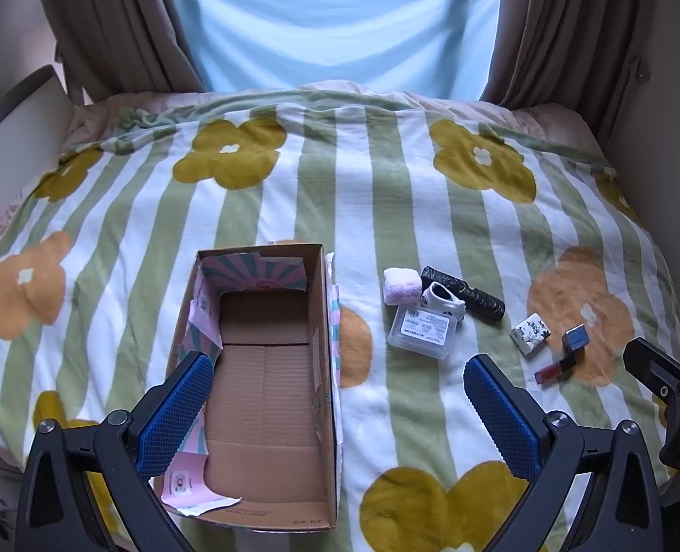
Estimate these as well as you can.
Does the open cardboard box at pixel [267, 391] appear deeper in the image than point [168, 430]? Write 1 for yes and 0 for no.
1
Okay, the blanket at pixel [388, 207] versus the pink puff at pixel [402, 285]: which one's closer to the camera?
The pink puff.
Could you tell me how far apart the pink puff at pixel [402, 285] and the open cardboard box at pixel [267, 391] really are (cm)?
22.3 cm.
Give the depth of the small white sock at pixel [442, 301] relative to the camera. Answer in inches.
15.6 in.
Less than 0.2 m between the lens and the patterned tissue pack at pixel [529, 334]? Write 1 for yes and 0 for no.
0
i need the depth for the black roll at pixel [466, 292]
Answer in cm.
42.4 cm.
